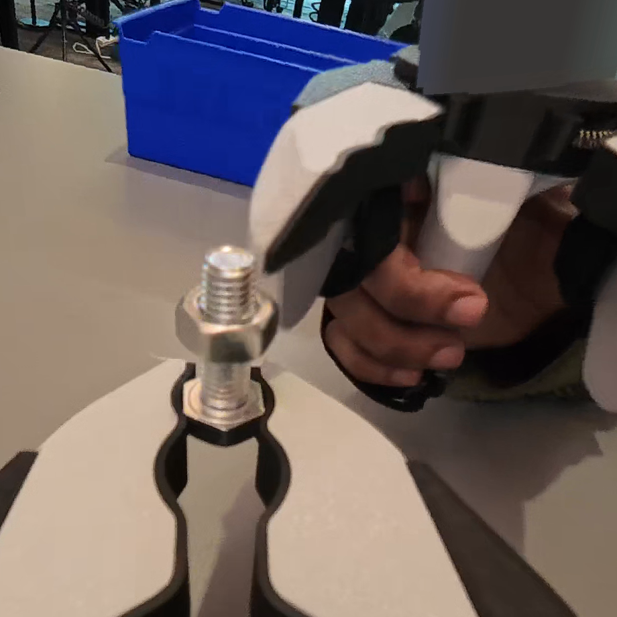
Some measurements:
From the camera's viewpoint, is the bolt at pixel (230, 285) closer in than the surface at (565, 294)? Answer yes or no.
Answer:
yes
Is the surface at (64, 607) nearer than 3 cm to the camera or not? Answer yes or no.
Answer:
no
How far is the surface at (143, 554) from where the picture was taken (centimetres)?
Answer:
In camera coordinates, the surface at (143, 554) has a depth of 6.8 cm.
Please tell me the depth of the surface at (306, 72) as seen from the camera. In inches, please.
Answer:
The z-distance from the camera to the surface at (306, 72) is 17.6 in.
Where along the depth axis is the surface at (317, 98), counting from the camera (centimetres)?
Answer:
The estimated depth of the surface at (317, 98) from the camera is 15.6 cm.
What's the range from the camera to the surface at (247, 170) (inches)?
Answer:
The estimated depth of the surface at (247, 170) from the camera is 19.8 in.
